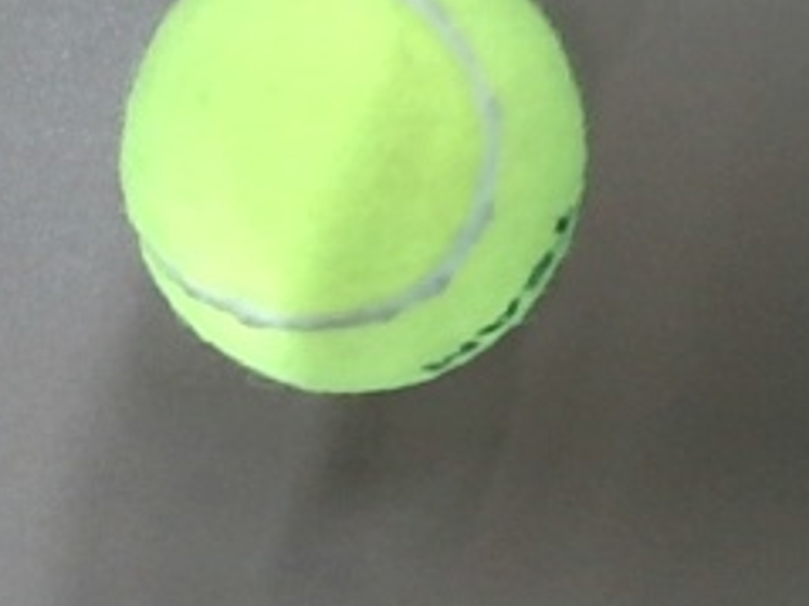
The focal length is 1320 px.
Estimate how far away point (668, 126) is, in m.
0.215
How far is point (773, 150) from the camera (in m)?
0.214
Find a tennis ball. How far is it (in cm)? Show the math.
Pixel: (353, 157)
Endpoints: (143, 262), (564, 51)
Apparent span = √((564 - 143)² + (262 - 51)²) = 471 px
Actual span ≈ 6.5 cm
Distance from the camera = focal length · actual span / apparent span = 1320 · 6.5 / 471 = 18.2 cm
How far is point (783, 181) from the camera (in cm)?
21.5
